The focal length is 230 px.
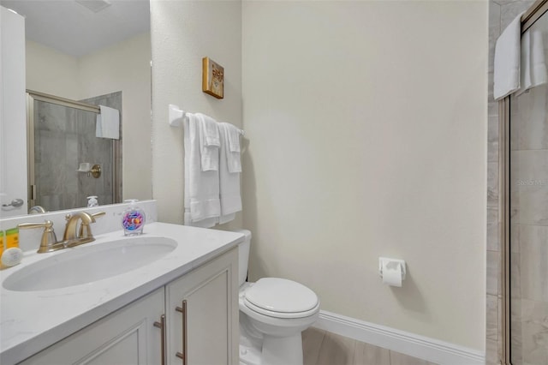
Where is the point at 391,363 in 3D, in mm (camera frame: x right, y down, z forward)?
(689, 1060, 1317)

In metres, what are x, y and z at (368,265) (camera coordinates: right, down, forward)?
(0.62, 0.54, 1.47)

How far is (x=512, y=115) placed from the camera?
1127mm

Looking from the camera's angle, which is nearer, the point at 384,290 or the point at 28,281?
the point at 28,281

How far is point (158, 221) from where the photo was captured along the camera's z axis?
3.99 ft

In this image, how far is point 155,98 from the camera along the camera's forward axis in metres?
1.18

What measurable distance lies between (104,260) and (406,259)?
1.55m

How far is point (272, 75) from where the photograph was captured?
1.75 metres

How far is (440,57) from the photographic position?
4.23 feet

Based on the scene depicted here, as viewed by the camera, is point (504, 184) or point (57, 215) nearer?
point (57, 215)

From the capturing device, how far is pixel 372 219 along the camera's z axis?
4.78ft

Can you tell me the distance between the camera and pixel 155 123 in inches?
46.4

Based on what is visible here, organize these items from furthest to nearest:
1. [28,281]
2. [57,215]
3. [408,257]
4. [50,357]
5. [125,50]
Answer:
[408,257] → [125,50] → [57,215] → [28,281] → [50,357]

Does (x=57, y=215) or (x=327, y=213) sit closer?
(x=57, y=215)

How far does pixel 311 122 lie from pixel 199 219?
3.29 ft

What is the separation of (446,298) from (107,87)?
208 cm

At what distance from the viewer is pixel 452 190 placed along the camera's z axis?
128 centimetres

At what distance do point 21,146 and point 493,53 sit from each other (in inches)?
82.7

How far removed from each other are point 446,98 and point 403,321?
1356 mm

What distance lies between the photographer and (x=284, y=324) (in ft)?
3.62

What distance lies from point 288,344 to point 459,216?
1.18 meters

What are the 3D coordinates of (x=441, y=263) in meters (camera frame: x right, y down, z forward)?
(0.98, 0.47, 1.31)

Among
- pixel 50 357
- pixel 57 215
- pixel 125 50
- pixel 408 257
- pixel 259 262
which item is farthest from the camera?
pixel 259 262
